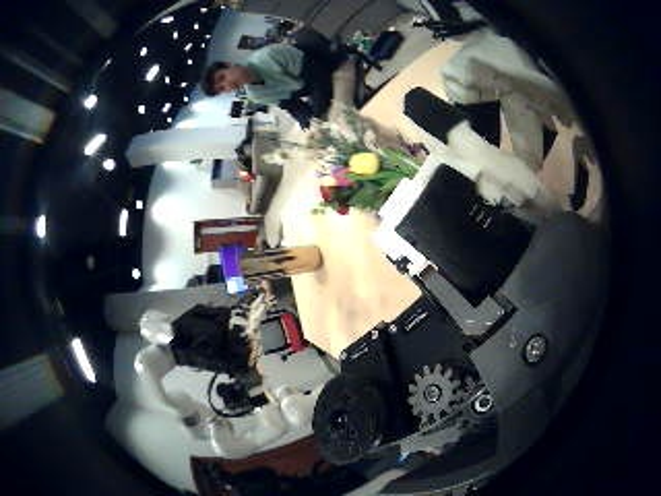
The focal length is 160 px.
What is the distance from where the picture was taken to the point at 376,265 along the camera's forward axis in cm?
39.3

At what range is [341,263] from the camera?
0.52 metres

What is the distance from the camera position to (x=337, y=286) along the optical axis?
550 mm

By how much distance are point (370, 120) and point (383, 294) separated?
46.6 cm

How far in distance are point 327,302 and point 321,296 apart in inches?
2.01

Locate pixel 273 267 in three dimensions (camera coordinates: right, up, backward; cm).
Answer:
(-17.0, -7.5, -49.1)

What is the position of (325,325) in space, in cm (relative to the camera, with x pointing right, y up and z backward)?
(-0.3, -35.7, -64.4)

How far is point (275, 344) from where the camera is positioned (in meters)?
1.71

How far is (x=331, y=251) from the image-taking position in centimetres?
56.7

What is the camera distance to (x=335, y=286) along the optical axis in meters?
0.56

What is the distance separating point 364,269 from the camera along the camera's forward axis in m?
0.43

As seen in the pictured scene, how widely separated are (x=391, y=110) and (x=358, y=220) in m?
0.31

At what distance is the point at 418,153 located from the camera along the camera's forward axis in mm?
261

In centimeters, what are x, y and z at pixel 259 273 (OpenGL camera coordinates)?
(-21.4, -9.4, -47.4)

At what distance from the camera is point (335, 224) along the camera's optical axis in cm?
53.5
